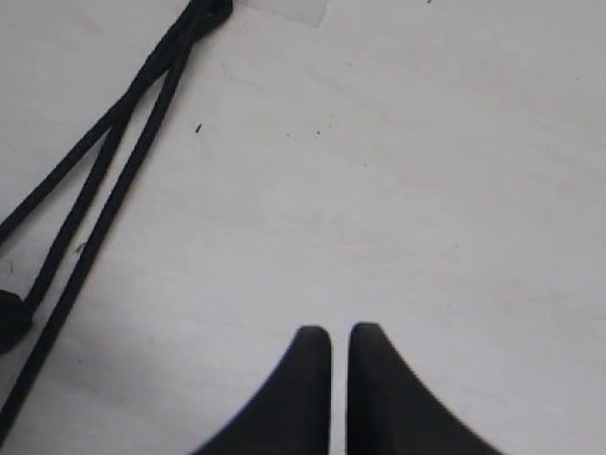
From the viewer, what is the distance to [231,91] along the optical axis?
330 mm

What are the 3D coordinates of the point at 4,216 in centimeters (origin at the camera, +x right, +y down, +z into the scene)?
(-14.5, -0.5, 30.5)

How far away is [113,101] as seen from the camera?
1.076ft

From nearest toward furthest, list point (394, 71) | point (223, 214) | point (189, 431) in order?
point (189, 431) < point (223, 214) < point (394, 71)

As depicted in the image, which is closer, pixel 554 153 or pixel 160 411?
pixel 160 411

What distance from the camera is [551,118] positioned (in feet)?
1.064

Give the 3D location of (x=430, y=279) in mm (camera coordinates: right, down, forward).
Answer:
(61, 25, 293)

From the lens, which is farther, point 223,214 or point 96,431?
point 223,214

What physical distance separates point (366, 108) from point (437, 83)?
0.138 ft

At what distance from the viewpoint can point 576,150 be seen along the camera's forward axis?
0.318m

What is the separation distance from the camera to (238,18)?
34.6 cm

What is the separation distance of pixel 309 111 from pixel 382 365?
24.3cm

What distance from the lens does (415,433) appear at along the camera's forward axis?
0.077 metres

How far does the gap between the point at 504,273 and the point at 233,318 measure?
13.1 cm

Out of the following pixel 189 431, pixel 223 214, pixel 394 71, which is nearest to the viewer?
pixel 189 431

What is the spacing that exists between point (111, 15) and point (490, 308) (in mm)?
255

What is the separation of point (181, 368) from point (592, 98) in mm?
253

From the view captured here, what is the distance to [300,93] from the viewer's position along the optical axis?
33.0 cm

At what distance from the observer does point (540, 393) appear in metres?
0.275

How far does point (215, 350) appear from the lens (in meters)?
0.282

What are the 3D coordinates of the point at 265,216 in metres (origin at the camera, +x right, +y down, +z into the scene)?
(-0.019, -0.005, 0.305)

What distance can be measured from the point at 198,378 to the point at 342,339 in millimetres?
67

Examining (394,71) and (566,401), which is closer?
(566,401)
